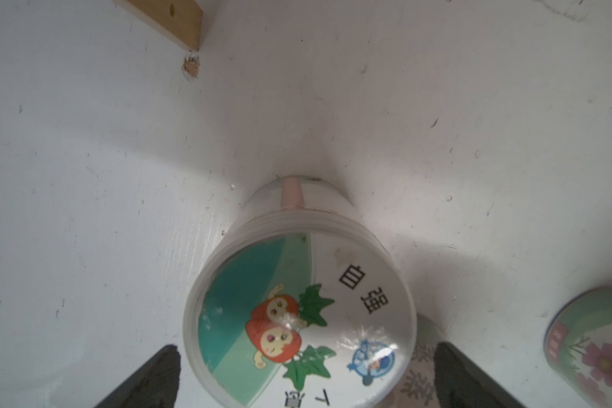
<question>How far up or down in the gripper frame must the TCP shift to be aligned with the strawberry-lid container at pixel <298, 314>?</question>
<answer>Looks like 1.7 centimetres up.</answer>
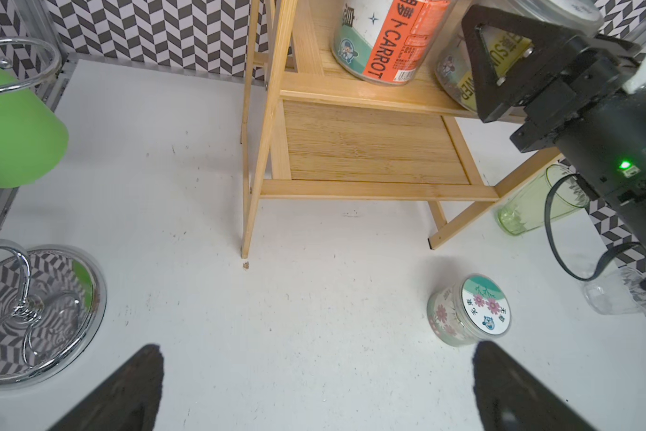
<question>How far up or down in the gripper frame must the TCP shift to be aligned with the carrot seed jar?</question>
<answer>Looks like 8.0 centimetres up.</answer>
